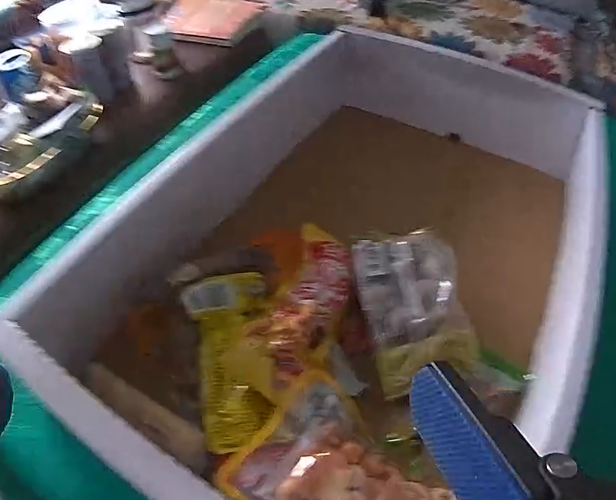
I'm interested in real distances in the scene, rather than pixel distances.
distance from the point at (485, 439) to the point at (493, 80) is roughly 451 mm
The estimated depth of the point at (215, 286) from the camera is 308 mm.
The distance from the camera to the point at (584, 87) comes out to 798 mm.
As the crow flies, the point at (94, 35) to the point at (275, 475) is 725 mm.
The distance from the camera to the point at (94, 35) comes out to 666 mm.
